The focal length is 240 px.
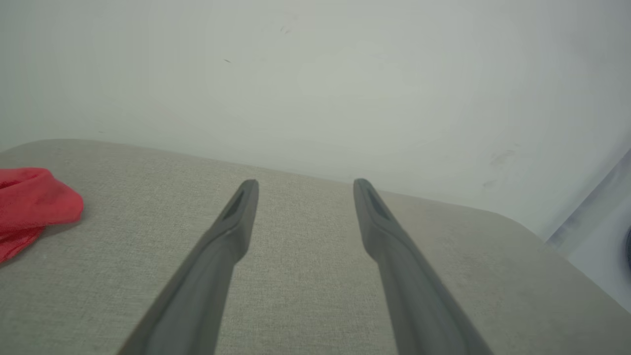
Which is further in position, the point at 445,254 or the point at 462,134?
the point at 462,134

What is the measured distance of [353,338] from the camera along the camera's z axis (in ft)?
0.731

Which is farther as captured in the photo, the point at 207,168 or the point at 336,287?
the point at 207,168

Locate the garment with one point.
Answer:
(29,206)

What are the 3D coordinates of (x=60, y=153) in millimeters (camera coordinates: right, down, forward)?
(-385, -25, 350)

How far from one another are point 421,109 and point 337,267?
51.3 cm

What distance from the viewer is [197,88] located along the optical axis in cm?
53.6

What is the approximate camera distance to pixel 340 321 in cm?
23.3

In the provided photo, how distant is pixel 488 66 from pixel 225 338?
0.784 m

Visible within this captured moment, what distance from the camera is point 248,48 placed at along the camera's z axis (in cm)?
51.6

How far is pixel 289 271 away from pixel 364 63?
1.612ft

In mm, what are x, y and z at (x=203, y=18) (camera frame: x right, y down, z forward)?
(-223, -306, 481)

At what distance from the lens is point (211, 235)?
0.244ft

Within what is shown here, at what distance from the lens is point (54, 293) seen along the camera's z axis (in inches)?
7.24

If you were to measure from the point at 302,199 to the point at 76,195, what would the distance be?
0.927 feet

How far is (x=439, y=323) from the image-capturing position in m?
0.052

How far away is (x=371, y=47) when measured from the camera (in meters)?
0.550

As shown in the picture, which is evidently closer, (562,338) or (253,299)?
(253,299)
